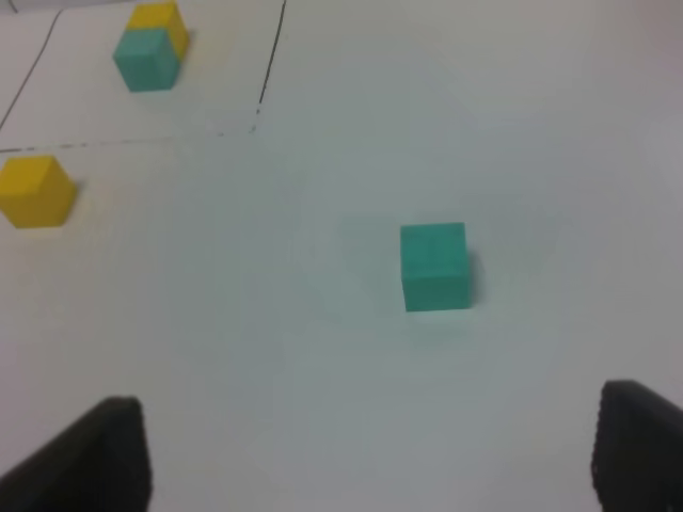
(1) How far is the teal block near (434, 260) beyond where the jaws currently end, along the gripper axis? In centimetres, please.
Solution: In the gripper's forward direction, the gap from the tips to the teal block near (434, 260) measures 26.1 cm.
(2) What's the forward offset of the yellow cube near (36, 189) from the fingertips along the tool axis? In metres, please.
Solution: Looking down the gripper's axis, the fingertips are behind the yellow cube near (36, 189) by 0.376 m.
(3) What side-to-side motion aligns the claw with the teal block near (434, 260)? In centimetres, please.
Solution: Compared with the fingertips, the teal block near (434, 260) sits off to the side by 6.1 cm to the right.
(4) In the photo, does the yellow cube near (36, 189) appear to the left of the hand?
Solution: Yes.
